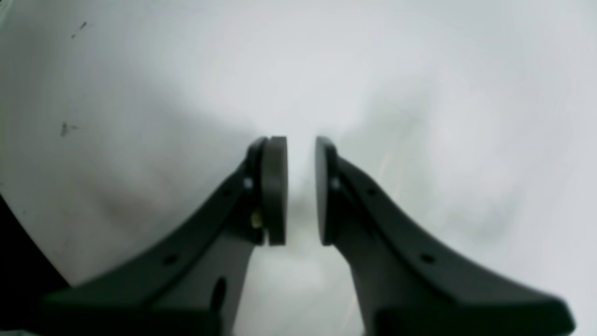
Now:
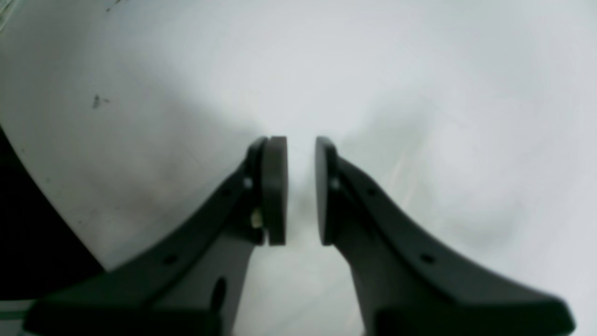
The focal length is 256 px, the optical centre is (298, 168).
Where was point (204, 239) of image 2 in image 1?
on the gripper
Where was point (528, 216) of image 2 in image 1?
[501, 215]
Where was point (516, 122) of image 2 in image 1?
[484, 120]
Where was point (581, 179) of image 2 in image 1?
[552, 173]
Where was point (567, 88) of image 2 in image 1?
[532, 83]
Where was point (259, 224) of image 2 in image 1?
on the gripper
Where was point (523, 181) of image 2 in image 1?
[494, 179]
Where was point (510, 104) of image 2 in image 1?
[476, 103]
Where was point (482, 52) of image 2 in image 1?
[446, 53]
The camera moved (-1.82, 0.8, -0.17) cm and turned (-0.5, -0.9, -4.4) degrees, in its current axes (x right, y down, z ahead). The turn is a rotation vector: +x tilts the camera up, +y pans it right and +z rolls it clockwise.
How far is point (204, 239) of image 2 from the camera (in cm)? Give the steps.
Match in image 1: it moves with the camera, so can't triangulate
Depth by eye ≈ 6.5 cm
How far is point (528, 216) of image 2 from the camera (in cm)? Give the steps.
Match in image 1: (501, 215)
Lens distortion: small
With the camera's turn undone = (501, 215) rotated by (0.5, 0.9, 4.4) degrees = (503, 229)
Disparity in x = 503 − 528 = -25 px
Pixels from centre = 503 − 298 = 205 px
Depth = (focal length × move right − pixels from centre × move ahead) / disparity = (256 × (-1.82) − 205 × (-0.17)) / (-25) = (-465.92 − (-34.85)) / (-25) = -431.07 / (-25) = 17.2 cm
